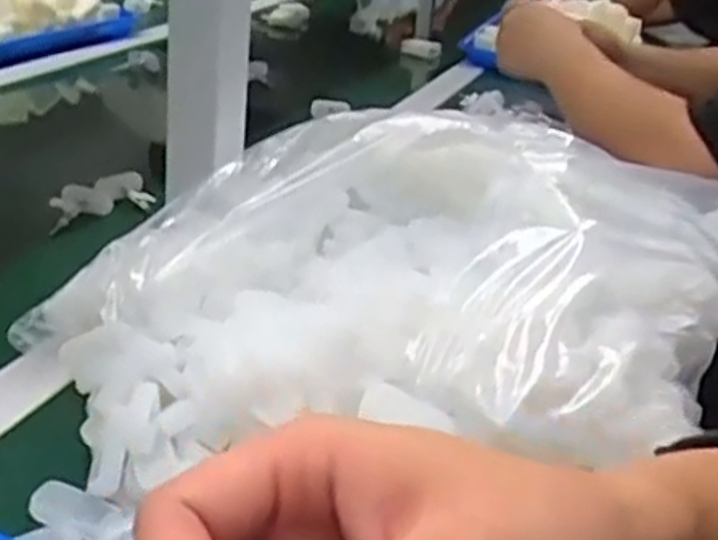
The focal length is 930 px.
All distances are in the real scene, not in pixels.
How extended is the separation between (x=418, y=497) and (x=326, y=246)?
0.390 meters

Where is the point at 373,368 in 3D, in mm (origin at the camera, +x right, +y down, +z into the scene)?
(7, 46, 438)

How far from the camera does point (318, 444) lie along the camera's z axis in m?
0.223

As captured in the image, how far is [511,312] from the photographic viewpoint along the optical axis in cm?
46.0

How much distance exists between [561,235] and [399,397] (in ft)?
0.474

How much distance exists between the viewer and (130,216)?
74.5 cm

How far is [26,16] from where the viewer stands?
3.563ft

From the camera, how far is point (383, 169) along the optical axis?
605 mm

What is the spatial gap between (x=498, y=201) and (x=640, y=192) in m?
0.117

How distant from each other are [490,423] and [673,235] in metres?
0.204

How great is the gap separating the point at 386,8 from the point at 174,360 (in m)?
1.914

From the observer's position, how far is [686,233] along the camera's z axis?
1.902 ft

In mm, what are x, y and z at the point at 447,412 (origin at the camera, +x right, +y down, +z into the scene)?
(41, 66, 436)

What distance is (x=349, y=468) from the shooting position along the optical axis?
8.68 inches

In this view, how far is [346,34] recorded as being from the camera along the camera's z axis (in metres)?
2.156

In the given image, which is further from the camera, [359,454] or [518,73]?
[518,73]

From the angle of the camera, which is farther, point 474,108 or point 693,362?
point 474,108

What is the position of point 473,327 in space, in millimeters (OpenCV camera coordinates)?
(56, 28, 458)

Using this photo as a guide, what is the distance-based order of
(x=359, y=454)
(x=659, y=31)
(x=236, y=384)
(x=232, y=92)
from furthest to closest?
(x=659, y=31) > (x=232, y=92) > (x=236, y=384) > (x=359, y=454)

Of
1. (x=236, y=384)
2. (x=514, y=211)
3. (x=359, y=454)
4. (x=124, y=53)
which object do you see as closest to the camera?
(x=359, y=454)

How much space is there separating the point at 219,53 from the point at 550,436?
313mm

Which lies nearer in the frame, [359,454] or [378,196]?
[359,454]

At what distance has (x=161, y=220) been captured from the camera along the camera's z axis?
1.891ft
